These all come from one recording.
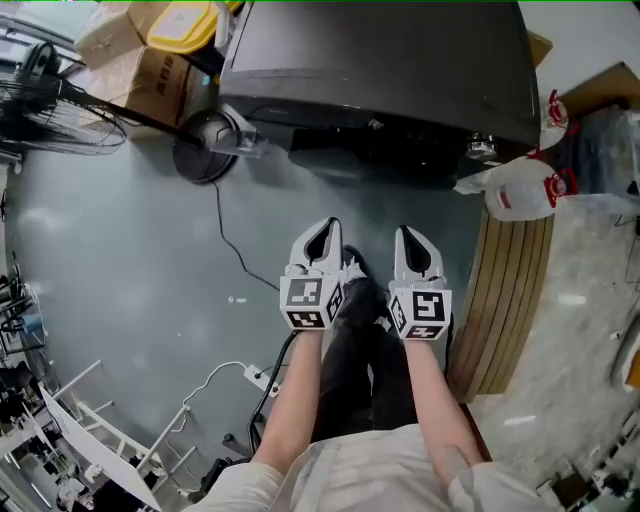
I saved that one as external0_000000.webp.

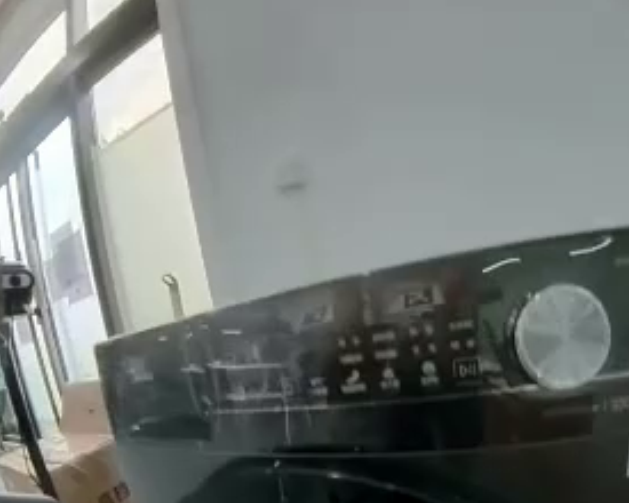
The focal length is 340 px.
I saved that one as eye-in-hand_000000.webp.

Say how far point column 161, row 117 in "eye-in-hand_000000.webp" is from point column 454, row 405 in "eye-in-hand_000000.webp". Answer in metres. 1.797
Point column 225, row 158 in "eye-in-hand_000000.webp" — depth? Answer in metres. 1.152
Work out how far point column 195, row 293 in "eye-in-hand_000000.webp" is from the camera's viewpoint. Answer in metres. 1.490
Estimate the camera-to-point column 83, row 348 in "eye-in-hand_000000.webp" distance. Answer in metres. 1.795
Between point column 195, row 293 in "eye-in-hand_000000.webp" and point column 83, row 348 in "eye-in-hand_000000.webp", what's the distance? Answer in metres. 1.016
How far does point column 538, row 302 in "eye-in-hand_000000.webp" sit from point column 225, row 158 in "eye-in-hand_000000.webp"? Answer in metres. 1.097
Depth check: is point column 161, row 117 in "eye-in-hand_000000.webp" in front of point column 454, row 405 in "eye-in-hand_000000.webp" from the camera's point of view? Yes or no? no
